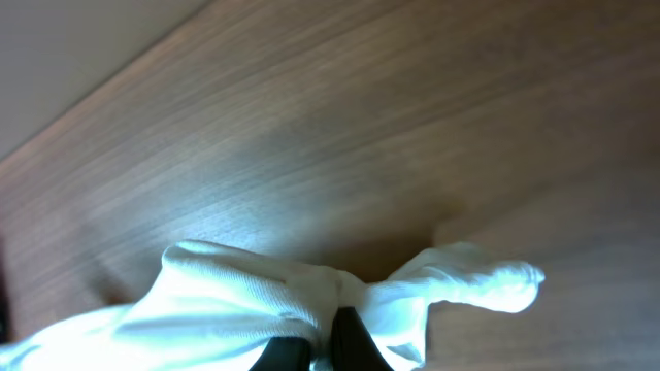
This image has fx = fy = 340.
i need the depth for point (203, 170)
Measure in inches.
16.4

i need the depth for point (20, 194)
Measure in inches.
22.4

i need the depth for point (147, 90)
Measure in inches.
17.8

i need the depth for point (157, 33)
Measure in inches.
17.0

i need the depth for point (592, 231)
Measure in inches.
10.5

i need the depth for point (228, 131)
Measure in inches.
15.8

